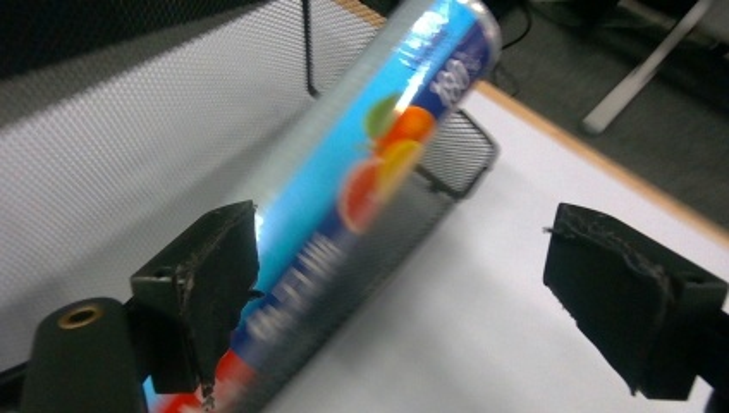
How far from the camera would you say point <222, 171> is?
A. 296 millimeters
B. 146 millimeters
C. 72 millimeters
A
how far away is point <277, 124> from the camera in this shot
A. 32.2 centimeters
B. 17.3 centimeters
A
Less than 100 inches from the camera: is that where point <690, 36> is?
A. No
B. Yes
B
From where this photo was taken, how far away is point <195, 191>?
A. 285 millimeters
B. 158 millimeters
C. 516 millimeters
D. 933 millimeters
A
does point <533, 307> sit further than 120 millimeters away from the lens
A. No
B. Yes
B
